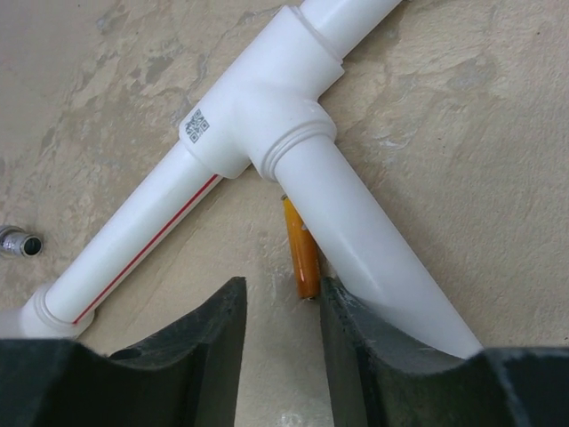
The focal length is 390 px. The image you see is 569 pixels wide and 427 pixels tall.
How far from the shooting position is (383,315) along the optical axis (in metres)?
0.118

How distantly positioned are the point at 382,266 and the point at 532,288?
0.156ft

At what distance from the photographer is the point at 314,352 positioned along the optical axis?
0.154 m

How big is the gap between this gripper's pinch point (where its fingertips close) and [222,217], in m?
0.055

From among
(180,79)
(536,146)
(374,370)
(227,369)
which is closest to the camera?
(374,370)

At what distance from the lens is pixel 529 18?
12.9 centimetres

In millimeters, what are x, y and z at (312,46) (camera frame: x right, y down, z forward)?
(10, -60, 140)

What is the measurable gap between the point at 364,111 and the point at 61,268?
21.4 cm

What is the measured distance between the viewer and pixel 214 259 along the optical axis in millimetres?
186

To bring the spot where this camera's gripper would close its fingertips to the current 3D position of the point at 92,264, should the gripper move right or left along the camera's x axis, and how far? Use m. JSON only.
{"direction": "left", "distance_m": 0.093}

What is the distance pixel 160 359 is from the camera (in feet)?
0.220

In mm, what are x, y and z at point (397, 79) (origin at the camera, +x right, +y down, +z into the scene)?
(44, -52, 150)

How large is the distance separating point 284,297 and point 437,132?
0.291 ft

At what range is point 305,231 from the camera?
15.2cm

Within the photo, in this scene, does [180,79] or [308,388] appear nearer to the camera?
[308,388]

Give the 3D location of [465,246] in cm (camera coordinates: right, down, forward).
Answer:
(6.2, 1.1, 13.1)

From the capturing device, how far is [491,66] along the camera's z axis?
0.438 feet

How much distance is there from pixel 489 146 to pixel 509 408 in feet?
0.390

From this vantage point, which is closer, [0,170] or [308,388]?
[308,388]

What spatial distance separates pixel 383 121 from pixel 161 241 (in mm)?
128

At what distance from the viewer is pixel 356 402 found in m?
0.075

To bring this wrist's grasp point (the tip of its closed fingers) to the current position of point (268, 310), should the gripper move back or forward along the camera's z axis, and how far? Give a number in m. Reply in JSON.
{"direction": "forward", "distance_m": 0.019}

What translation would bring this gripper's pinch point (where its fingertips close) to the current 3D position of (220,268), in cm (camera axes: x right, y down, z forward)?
(-2.9, -0.2, 3.5)

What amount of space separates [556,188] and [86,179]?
24.8 centimetres

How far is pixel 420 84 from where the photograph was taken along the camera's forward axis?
145mm

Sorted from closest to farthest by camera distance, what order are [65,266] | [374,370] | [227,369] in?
[374,370]
[227,369]
[65,266]

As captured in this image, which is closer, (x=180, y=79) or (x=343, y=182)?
(x=343, y=182)
